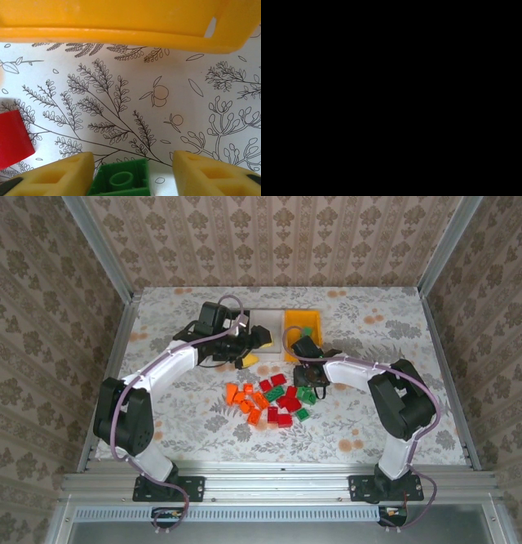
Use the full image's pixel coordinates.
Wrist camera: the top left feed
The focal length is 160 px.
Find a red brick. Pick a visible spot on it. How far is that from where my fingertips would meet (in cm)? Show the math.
Where the fingertips would meet: pixel (133, 158), depth ≈ 9.3 cm
Red brick: pixel (12, 139), depth ≈ 9.7 cm
Ahead = object depth - fingertip depth = 9.7 - 9.3 = 0.4 cm
Right of the fingertips ≈ -7.5 cm
Down from the fingertips ≈ -1.0 cm
Total distance = √(ahead² + right² + down²) = √(0.4² + (-7.5)² + (-1.0)²) = 7.6 cm
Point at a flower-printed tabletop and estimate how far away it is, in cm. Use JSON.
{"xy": [123, 102], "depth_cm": 10.1}
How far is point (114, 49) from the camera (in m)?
0.099
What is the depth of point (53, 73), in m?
0.102
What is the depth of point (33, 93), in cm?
10.4
